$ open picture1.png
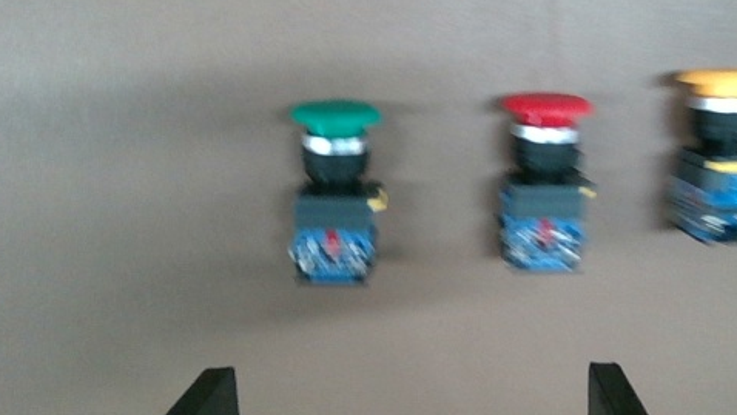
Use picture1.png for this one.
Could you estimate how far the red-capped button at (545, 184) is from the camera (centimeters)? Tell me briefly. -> The red-capped button at (545, 184) sits about 26.3 cm away.
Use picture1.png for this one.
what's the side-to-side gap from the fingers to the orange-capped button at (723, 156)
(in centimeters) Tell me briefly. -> Maybe 13.1 cm right.
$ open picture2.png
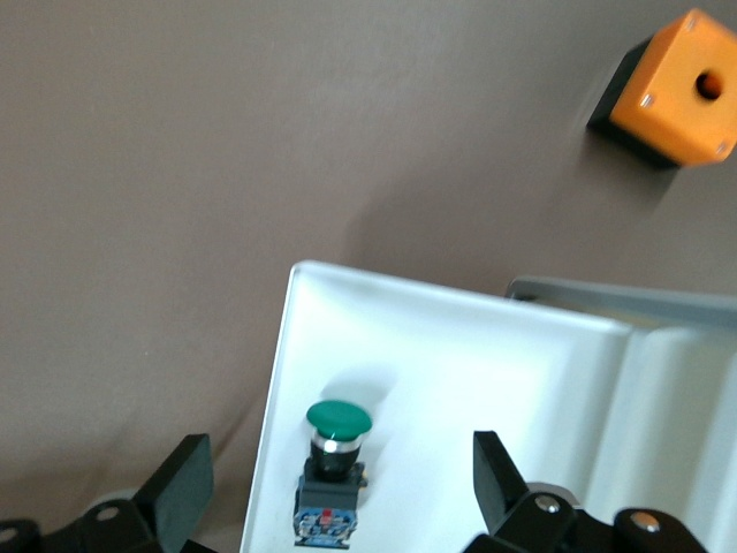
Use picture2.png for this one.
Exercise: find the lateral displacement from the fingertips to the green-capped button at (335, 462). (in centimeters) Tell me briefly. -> My estimate is 0.8 cm left.
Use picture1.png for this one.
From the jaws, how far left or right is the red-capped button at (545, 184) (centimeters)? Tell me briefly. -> 5.2 cm right.
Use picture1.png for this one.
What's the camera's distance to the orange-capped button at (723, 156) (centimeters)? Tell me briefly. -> Roughly 26.2 cm from the viewpoint.
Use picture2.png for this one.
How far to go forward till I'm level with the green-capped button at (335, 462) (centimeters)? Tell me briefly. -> About 7.9 cm.
